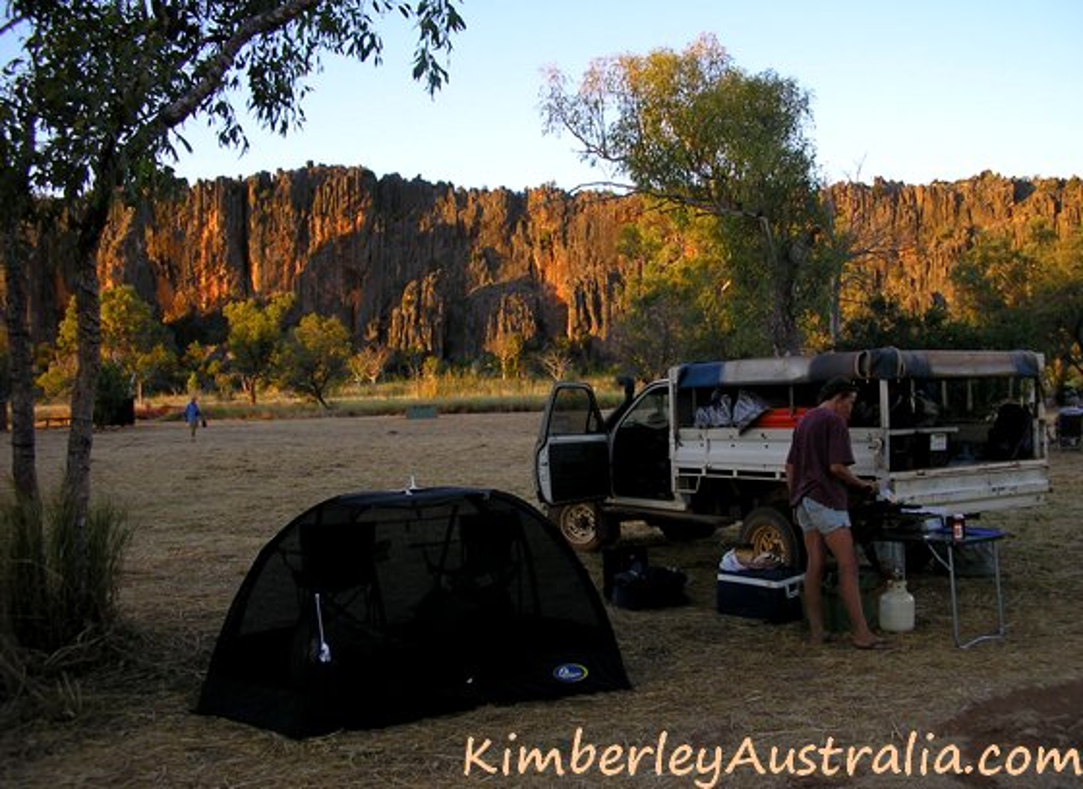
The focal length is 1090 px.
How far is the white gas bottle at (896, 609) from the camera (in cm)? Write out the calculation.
Opposite edges: (897, 579), (897, 633)
Actual span ≈ 39.2 cm
Span in pixels = 633 − 579 = 54 px
Depth = focal length × actual span / span in pixels = 1090 × 39.2 / 54 = 791.3 cm
